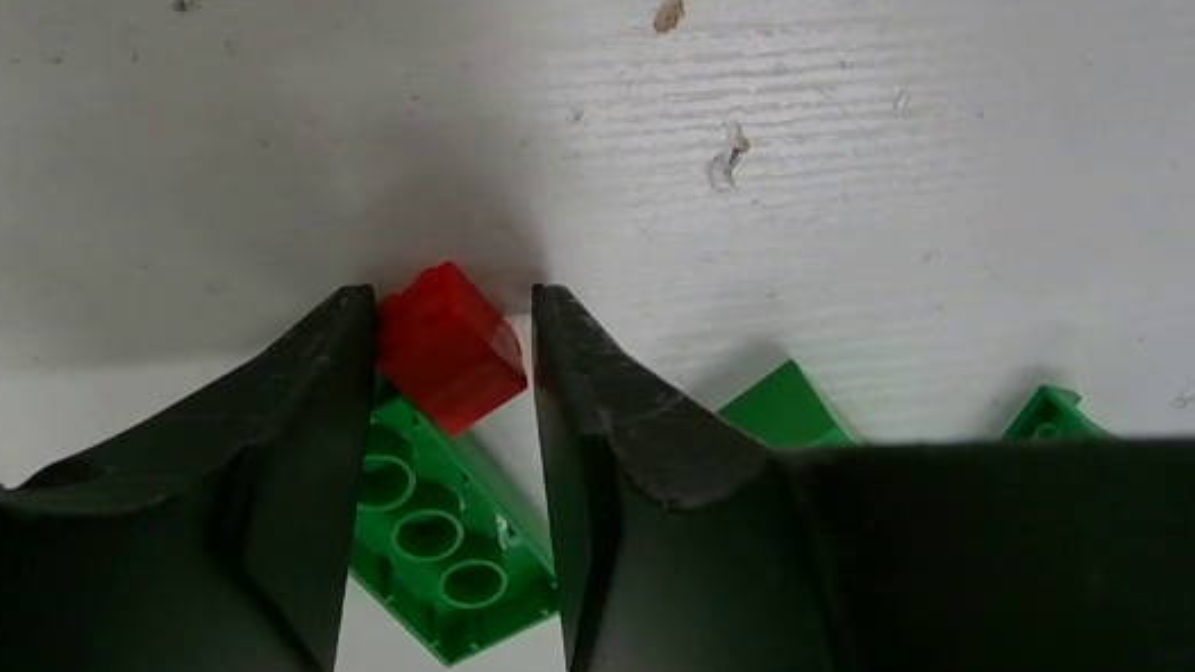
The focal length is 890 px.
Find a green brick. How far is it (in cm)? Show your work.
Position in the image: (453, 550)
Edges: (373, 596), (502, 476)
Span in the image = sqrt((502 - 373)^2 + (596 - 476)^2) = 176 px
Actual span: about 3.3 cm
Distance from the camera = focal length * actual span / span in the image = 890 * 3.3 / 176 = 16.7 cm
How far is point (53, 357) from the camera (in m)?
0.149
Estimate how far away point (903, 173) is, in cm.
15.0
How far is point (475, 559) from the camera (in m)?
0.163
